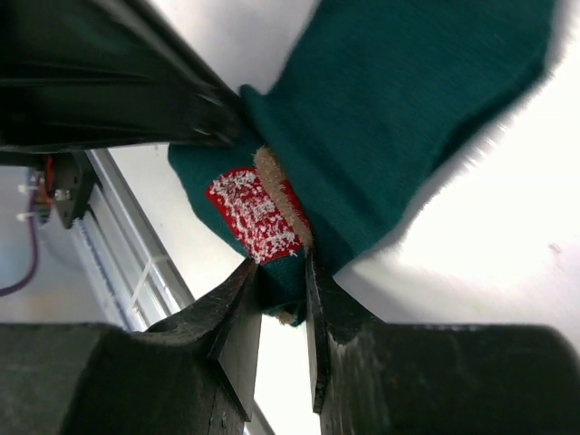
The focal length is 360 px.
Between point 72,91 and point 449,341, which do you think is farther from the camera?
point 72,91

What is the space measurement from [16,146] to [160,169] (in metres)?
0.116

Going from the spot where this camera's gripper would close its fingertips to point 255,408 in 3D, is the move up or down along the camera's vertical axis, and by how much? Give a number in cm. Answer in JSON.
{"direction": "down", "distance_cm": 8.5}

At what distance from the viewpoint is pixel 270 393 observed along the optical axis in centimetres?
18.2

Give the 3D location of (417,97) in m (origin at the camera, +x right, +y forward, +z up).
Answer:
(0.040, 0.117, 0.039)

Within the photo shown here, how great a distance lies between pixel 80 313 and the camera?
12.99 inches

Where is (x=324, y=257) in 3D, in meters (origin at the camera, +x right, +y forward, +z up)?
(0.011, 0.140, -0.017)

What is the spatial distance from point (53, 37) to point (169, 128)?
44 mm

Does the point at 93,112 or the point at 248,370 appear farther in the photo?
the point at 93,112

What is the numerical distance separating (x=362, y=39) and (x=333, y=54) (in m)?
0.013

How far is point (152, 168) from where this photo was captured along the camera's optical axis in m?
0.240

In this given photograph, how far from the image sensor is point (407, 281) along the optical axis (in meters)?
0.132

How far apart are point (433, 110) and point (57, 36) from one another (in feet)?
0.399

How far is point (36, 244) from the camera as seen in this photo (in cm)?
40.8

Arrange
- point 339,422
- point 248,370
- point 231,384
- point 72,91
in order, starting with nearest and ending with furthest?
point 339,422
point 231,384
point 248,370
point 72,91

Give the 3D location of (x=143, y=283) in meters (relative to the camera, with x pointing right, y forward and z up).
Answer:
(-0.110, 0.253, -0.048)

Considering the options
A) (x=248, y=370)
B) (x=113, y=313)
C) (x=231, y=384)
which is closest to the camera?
(x=231, y=384)

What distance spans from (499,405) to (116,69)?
0.136 m

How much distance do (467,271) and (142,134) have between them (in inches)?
4.99

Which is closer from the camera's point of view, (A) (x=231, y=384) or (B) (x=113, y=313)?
(A) (x=231, y=384)

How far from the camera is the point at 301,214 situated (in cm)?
13.6

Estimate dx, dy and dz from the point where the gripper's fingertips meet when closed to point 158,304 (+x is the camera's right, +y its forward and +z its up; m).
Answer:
(-0.090, 0.094, -0.042)

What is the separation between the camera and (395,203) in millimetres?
126

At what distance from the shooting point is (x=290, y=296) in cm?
12.7

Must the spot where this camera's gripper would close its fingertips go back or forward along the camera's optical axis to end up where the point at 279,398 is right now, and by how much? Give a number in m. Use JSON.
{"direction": "forward", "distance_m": 0.028}

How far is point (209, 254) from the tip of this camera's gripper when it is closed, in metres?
0.073

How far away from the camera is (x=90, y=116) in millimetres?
128
